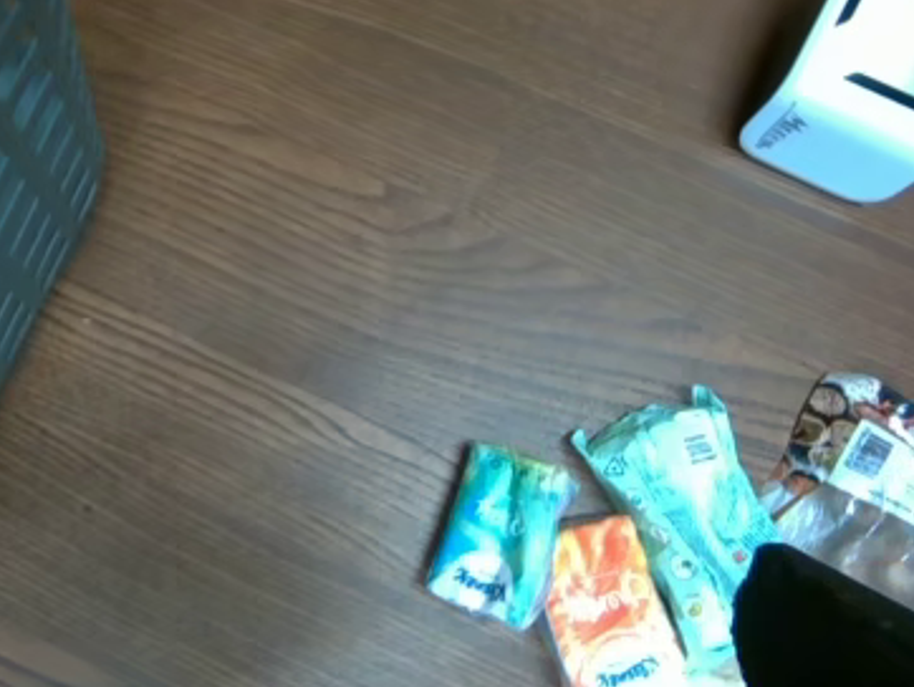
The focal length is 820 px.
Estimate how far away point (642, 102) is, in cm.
47.6
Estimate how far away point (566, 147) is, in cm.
46.7
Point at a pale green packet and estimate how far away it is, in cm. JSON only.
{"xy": [660, 455], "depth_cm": 40.3}
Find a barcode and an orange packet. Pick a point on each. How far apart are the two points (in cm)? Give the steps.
Barcode: pixel (869, 455), depth ≈ 40.3 cm
Orange packet: pixel (604, 607), depth ≈ 38.0 cm
Difference across the image ≈ 15.4 cm
Depth difference = 40.3 − 38.0 = 2.3 cm
Distance = √(difference across the image² + depth difference²) = √(15.4² + 2.3²) = 15.6 cm
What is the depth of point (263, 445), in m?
0.420
